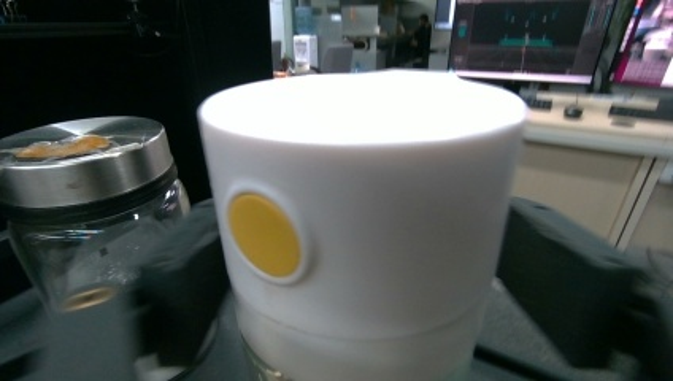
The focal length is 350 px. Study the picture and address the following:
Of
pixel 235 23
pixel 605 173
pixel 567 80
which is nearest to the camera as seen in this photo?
pixel 235 23

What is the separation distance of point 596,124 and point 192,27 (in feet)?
4.531

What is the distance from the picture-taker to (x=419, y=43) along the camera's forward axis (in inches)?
196.11

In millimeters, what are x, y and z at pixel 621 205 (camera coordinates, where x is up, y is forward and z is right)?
(-56, 1272, 1059)

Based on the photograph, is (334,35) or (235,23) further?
(334,35)

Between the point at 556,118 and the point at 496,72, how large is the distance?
0.523 metres

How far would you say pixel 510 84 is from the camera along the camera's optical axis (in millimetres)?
1743

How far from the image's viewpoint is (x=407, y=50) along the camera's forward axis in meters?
5.035

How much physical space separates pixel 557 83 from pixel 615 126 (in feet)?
1.687

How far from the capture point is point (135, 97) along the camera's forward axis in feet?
3.922

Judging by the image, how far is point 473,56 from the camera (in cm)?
176.5

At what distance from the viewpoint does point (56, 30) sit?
0.952m

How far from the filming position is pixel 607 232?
4.385ft

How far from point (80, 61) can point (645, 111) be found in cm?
201.0

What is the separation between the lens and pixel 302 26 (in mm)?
5390

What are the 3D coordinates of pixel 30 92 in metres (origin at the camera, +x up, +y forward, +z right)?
(0.272, 0.954, -0.848)

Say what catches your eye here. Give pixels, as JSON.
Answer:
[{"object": "white-lidded jar", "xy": [357, 207]}, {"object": "metal-lidded jar", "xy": [78, 197]}]

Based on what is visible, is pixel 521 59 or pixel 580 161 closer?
pixel 580 161
